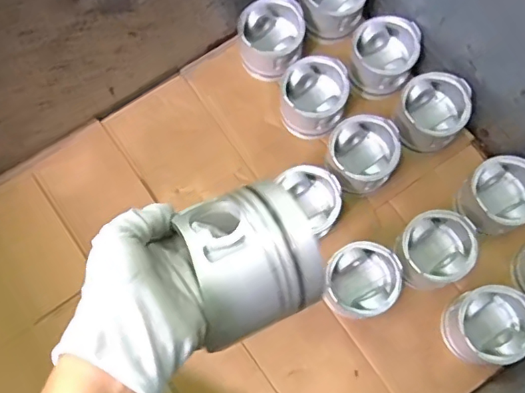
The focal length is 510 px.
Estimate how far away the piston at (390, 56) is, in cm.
81.7
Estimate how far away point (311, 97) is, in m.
0.766
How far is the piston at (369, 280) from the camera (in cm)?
73.3
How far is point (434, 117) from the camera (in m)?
0.751
